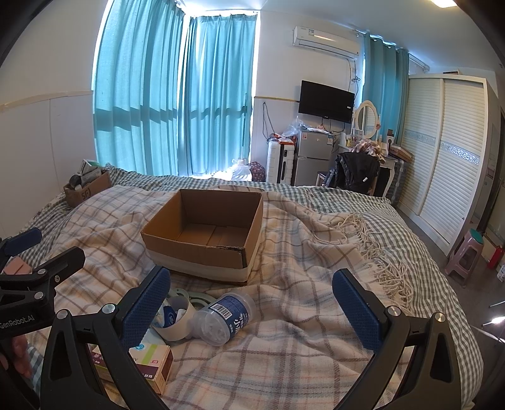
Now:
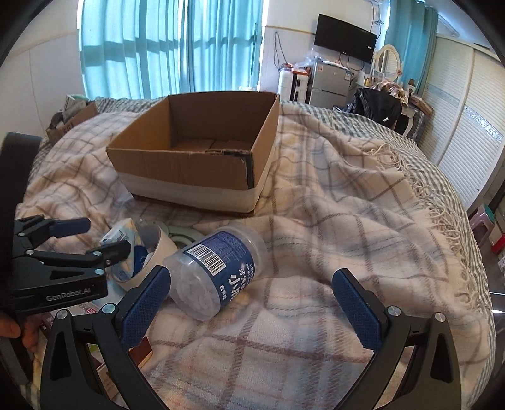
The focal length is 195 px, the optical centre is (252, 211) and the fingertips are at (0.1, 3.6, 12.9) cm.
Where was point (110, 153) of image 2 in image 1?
[144, 237]
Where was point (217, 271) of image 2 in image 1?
[227, 317]
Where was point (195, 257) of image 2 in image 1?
[214, 310]
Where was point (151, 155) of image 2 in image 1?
[178, 244]
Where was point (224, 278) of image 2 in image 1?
[231, 321]
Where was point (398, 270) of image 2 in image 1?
[334, 311]
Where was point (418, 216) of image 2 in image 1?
[363, 274]
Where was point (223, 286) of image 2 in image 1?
[231, 325]
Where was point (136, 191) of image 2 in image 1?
[161, 264]
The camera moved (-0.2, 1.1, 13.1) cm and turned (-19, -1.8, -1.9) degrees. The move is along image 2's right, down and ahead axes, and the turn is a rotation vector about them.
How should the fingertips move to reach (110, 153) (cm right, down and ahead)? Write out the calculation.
In image 1: (144, 237)
Lens distortion: too large to triangulate
Depth: about 21.0 cm
Right of the camera: about -19.7 cm
Down from the camera: about -8.1 cm
Offset = (right, down, depth) - fingertips = (-19.7, -8.1, 21.0) - (0.1, 3.6, 12.9) = (-19.8, -11.7, 8.1) cm
Between the fingers? no
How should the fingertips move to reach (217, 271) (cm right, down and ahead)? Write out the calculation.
In image 1: (227, 317)
Lens distortion: too large to triangulate
Depth: about 13.9 cm
Right of the camera: about -2.6 cm
Down from the camera: about 4.5 cm
Offset = (right, down, depth) - fingertips = (-2.6, 4.5, 13.9) - (0.1, 3.6, 12.9) = (-2.7, 0.9, 1.0) cm
Between the fingers? maybe
